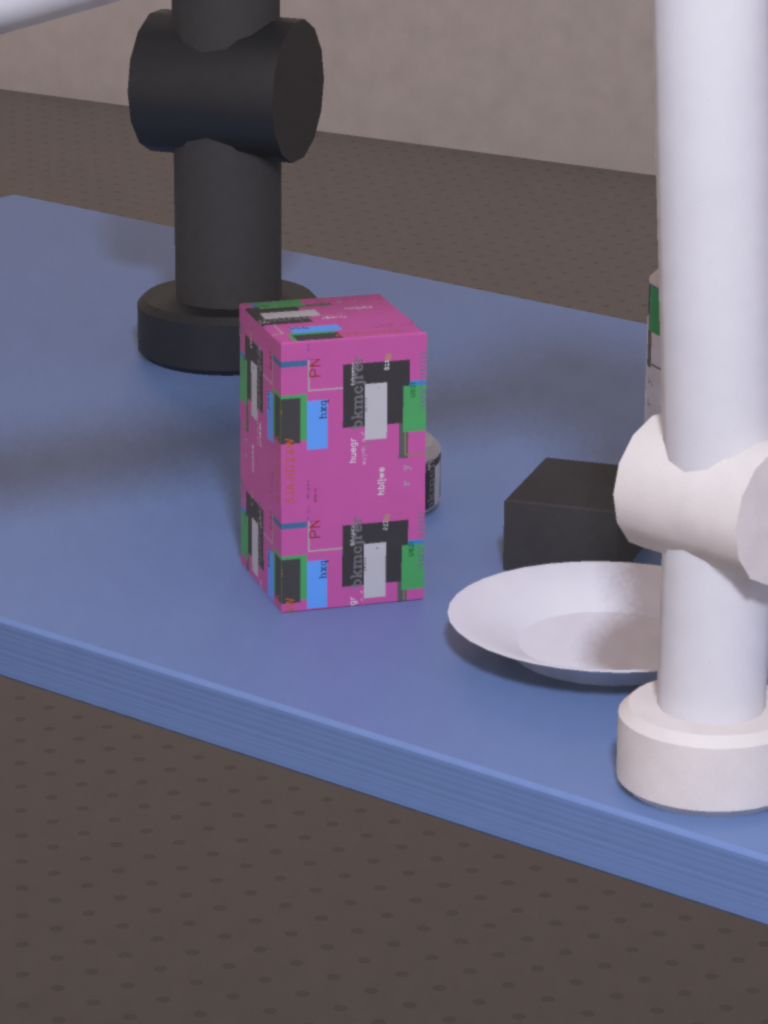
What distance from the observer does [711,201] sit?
1.259m

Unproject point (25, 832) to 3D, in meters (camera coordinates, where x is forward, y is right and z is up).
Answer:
(2.919, -0.314, -0.281)

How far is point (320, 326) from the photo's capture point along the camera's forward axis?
1.541 m

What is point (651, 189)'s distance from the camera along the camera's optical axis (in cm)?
534.9

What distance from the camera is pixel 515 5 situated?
5498 millimetres

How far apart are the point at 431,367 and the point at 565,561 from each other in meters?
0.375

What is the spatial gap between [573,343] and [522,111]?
3.583 m

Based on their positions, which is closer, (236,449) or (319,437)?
(319,437)

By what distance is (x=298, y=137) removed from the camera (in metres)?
1.928

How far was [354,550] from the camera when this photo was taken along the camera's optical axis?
1556 mm

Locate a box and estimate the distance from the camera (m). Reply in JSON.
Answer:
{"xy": [564, 517], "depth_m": 1.596}

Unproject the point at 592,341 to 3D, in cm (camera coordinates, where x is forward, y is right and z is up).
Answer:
(201.4, 12.6, 10.3)

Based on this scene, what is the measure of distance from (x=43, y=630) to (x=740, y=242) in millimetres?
425

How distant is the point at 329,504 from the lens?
1.545 metres

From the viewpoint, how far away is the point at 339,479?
1.543 metres

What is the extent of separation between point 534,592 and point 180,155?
1.602 ft

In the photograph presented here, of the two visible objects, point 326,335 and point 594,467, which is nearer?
point 326,335

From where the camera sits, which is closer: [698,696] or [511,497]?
[698,696]
